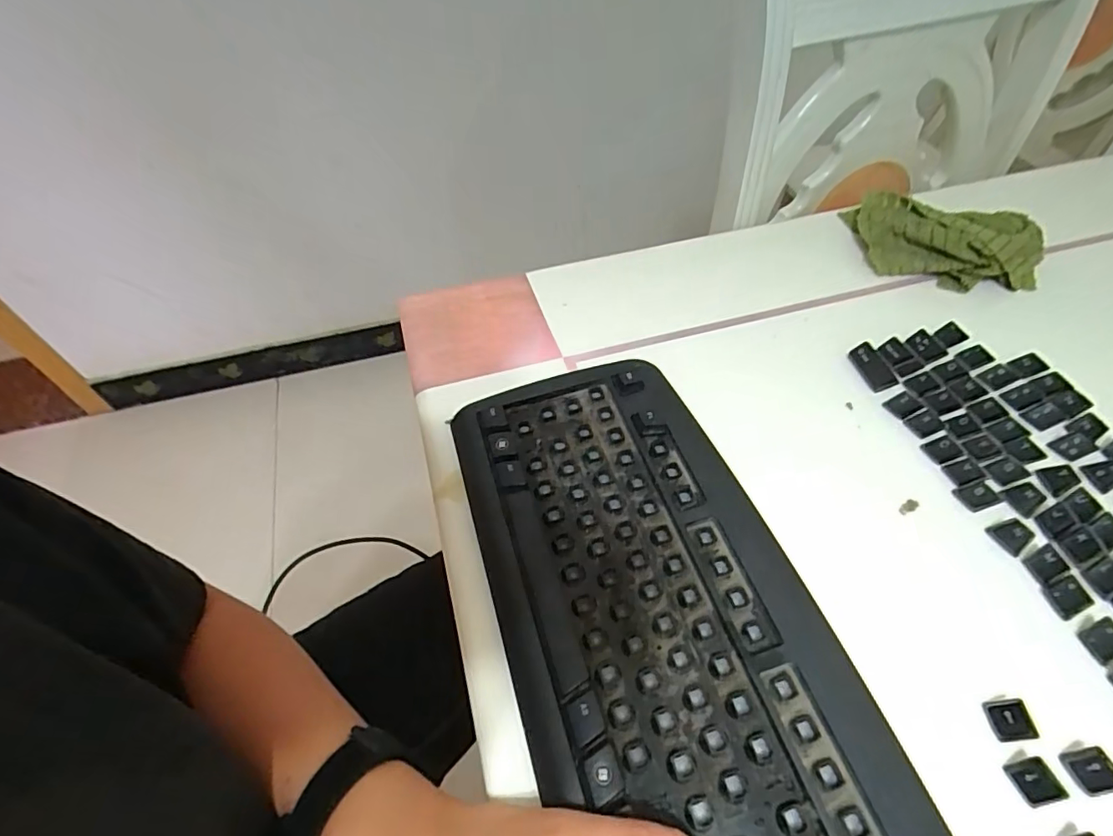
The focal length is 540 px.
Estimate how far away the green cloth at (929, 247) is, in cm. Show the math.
Edge pixels: (841, 219), (1045, 251)
True span: about 18.5 cm
Apparent span = sqrt((1045 - 841)^2 + (251 - 219)^2) = 206 px
Distance = focal length * true span / apparent span = 540 * 18.5 / 206 = 48.5 cm
